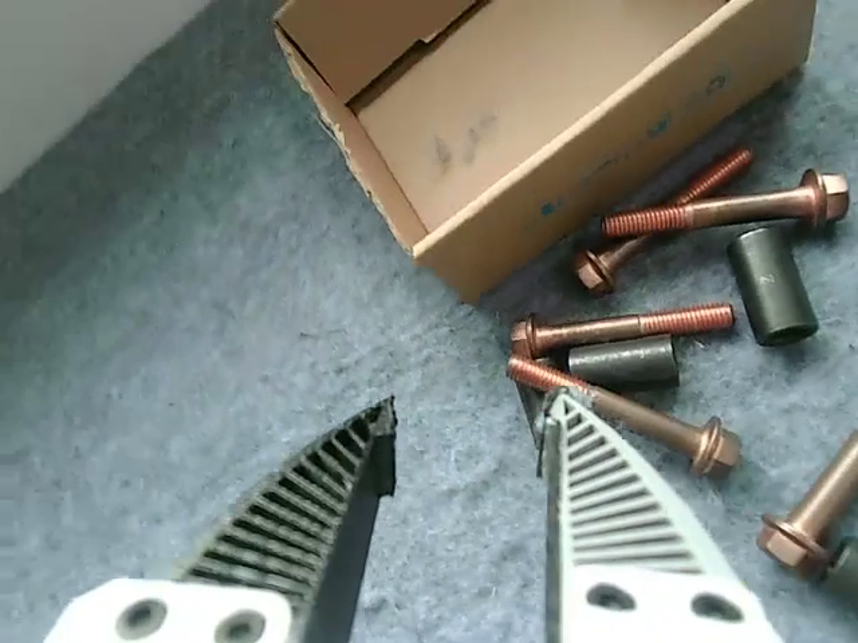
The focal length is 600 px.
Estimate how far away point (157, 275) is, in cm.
34.4
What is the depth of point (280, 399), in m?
0.279
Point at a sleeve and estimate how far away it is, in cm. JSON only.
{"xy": [622, 362], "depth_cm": 20.1}
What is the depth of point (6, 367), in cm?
38.5
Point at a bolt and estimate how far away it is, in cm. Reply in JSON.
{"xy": [630, 417], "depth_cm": 19.6}
